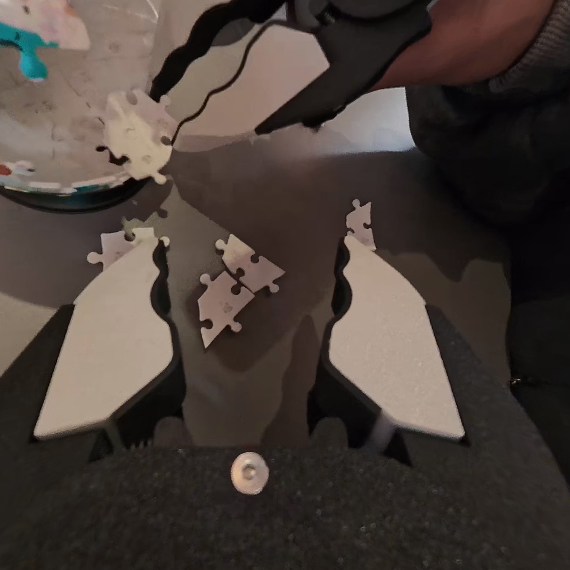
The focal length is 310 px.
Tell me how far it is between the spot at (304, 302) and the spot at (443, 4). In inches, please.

Approximately 6.0in

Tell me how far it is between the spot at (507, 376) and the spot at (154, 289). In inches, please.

Approximately 10.7in

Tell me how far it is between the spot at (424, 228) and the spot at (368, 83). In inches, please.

Approximately 7.1in

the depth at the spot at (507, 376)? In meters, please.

Approximately 0.257m

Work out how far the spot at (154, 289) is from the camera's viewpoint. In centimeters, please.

Approximately 9.1cm

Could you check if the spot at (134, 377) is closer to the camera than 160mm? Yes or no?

Yes

